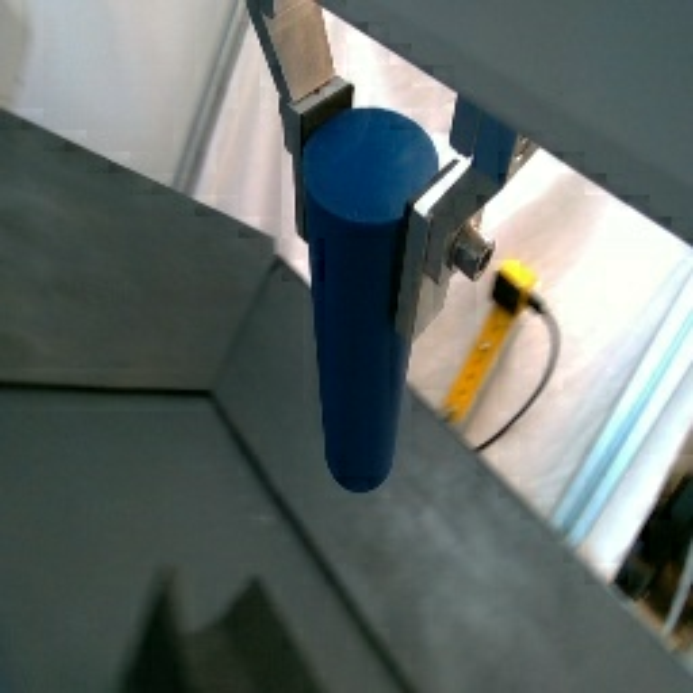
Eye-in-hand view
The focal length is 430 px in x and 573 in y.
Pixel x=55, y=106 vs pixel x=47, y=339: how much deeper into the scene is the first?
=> 37.6 centimetres.
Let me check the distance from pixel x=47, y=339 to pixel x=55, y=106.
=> 56.4 centimetres.
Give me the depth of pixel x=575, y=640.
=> 41.0 centimetres.
